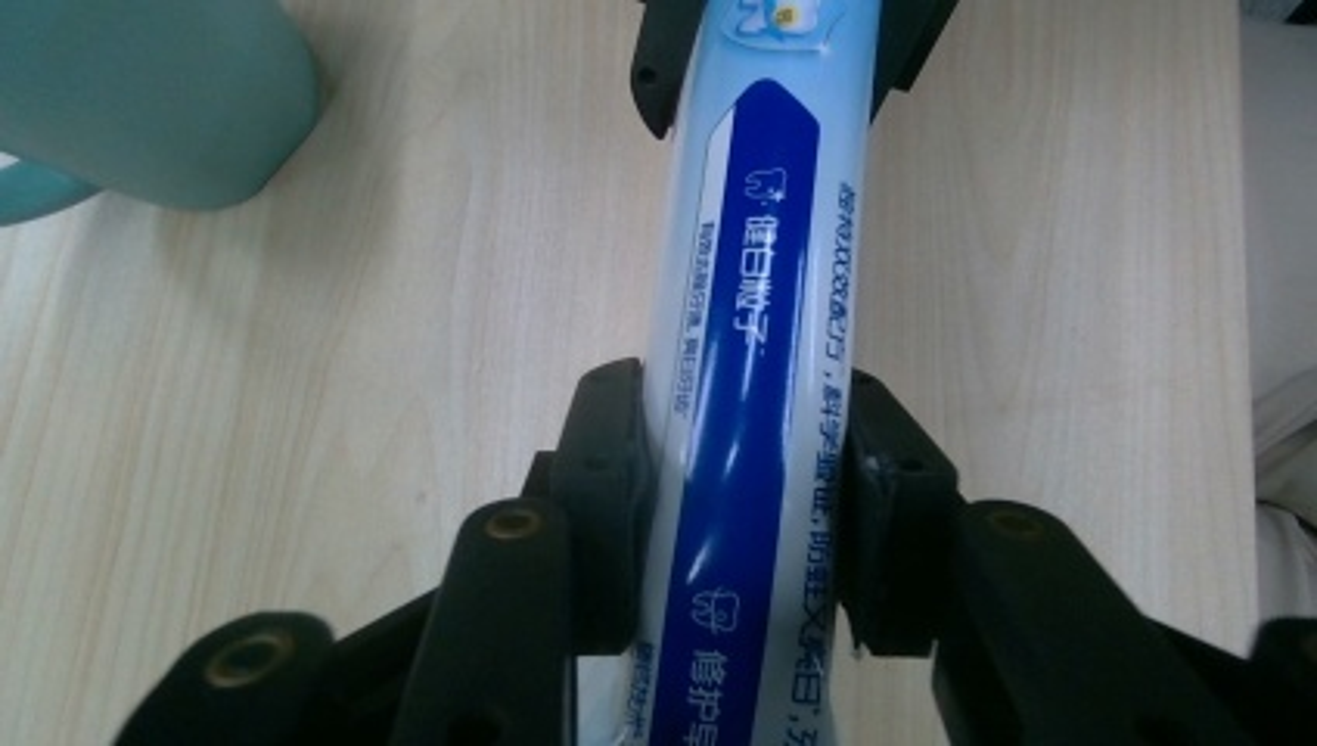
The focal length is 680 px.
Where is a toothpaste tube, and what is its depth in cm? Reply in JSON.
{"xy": [747, 365], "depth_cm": 8.0}
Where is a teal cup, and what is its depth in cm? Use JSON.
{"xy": [163, 91], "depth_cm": 15.6}
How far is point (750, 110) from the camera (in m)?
0.084
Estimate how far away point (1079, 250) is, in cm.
19.7
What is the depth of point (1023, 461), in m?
0.189
